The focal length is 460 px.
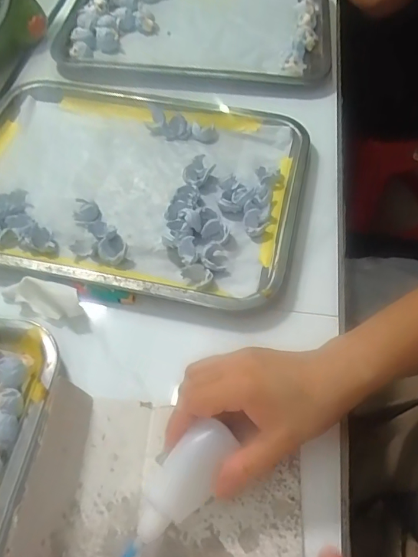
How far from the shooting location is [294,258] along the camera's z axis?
1.358 ft

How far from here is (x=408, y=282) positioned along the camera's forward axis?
89.6 centimetres

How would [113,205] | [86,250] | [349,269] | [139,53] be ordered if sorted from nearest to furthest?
[86,250] < [113,205] < [139,53] < [349,269]

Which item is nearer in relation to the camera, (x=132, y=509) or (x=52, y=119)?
(x=132, y=509)

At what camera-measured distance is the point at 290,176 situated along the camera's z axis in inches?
18.62

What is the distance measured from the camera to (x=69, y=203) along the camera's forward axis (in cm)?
47.2

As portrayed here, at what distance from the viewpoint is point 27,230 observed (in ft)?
1.454

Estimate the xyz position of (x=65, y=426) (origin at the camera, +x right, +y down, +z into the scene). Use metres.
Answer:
(-0.096, 0.100, 0.310)

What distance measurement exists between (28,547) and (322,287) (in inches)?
11.48

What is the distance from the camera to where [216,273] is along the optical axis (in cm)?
41.3

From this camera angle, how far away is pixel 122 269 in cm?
42.0

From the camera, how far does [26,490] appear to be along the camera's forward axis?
269 mm

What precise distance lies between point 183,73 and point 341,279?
1.056 ft

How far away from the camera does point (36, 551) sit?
0.879ft

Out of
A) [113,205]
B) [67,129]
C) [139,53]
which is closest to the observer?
[113,205]

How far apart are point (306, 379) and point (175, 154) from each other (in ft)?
1.039

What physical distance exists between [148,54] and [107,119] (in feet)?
0.477

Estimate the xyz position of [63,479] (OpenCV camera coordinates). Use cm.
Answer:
(-9.5, 13.1, 29.9)

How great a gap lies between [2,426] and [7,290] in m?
0.133

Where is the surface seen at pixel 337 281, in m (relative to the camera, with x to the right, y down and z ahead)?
(0.120, 0.003, 0.422)

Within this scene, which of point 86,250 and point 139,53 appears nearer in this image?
point 86,250

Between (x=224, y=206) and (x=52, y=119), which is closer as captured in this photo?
(x=224, y=206)

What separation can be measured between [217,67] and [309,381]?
430mm
